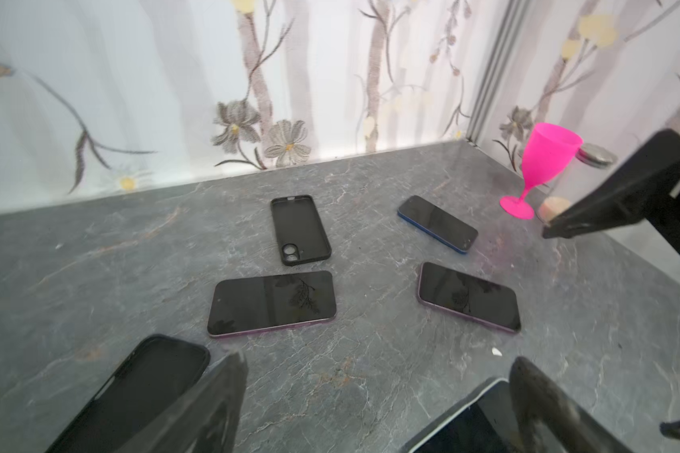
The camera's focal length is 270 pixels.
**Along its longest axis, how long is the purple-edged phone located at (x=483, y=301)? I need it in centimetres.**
14.6 centimeters

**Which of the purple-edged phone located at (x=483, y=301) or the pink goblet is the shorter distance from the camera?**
The purple-edged phone

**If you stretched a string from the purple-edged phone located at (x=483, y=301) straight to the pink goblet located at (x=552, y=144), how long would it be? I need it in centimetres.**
28.8 centimeters

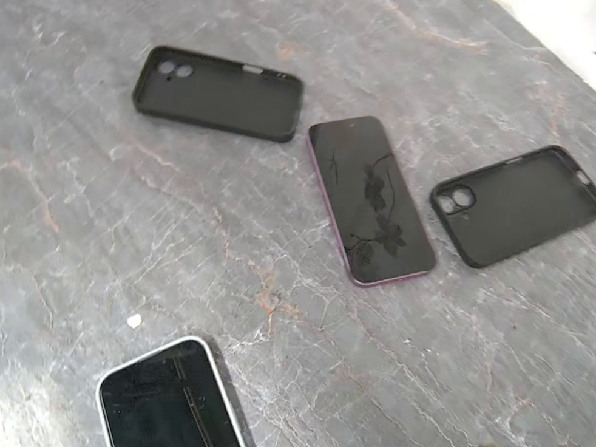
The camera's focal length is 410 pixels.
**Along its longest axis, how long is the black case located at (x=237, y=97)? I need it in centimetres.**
15.1 centimeters

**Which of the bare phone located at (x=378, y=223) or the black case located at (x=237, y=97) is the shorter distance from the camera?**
The bare phone

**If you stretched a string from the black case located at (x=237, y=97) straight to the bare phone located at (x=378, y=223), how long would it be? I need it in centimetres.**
17.2 centimeters

